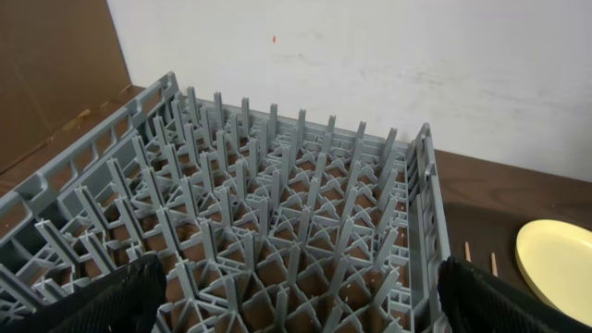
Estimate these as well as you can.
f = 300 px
Input: Tell me if the square grey plastic dish rack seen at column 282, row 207 is further right than the fingers. Reply YES or NO.
Output: NO.
Input: what's the forward distance to the square grey plastic dish rack from the fingertips along the approach axis
Output: 0.310 m.
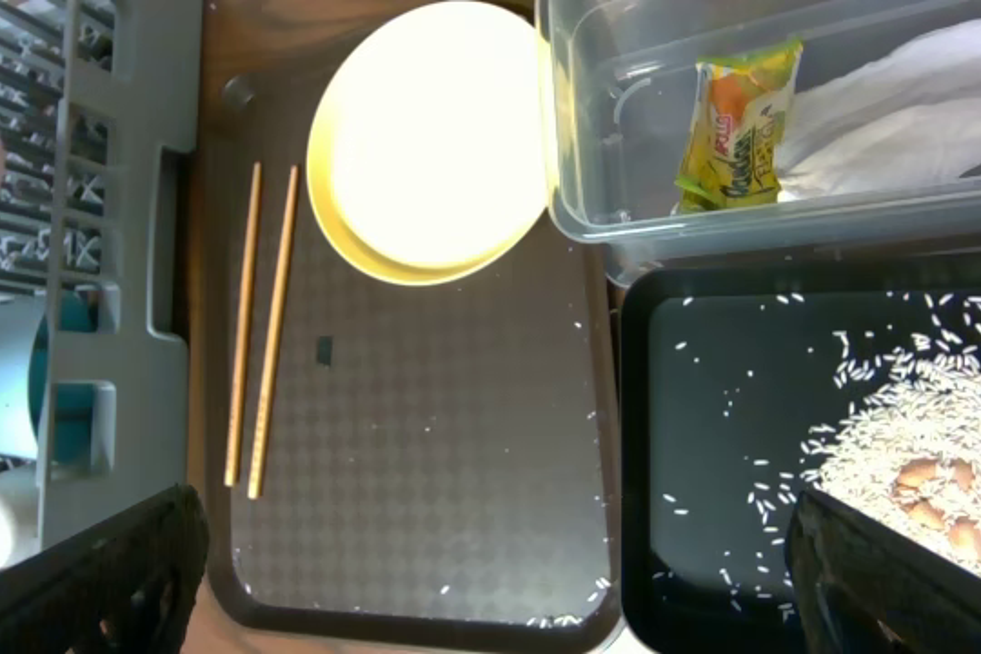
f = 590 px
Input: Tell me if the black tray seen at column 689, row 445 is further right than the fingers. Reply YES or NO.
Output: YES.
Input: what's the forward distance to the black tray seen at column 689, row 445 from the fingertips along the approach axis
Output: 0.190 m.
